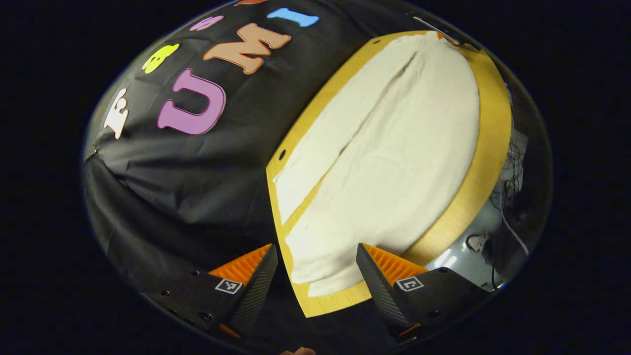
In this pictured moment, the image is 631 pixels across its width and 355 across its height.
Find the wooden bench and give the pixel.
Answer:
(485, 162)

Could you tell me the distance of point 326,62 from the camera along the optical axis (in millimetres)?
577

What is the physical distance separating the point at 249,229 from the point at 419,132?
2.786ft

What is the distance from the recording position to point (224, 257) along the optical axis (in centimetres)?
53.1

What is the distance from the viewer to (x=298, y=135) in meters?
0.638

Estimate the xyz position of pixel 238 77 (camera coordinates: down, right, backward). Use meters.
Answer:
(-0.496, -0.324, -0.460)

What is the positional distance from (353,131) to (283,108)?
46.8cm

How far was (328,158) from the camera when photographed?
1.210ft

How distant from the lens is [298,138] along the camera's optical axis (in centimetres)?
62.7

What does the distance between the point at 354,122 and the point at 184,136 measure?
2.192 feet

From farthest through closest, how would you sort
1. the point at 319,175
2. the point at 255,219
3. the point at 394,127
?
1. the point at 255,219
2. the point at 319,175
3. the point at 394,127

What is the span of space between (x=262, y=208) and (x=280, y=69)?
0.789 metres

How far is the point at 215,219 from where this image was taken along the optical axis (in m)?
0.651

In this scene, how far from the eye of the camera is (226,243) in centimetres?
62.2

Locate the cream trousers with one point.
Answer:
(389, 148)

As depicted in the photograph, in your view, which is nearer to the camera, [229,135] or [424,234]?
[424,234]

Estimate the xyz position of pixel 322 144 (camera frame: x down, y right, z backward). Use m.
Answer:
(-0.116, 0.017, -0.417)

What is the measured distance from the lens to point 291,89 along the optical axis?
0.605m

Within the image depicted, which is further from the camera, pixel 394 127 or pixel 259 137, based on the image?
pixel 259 137
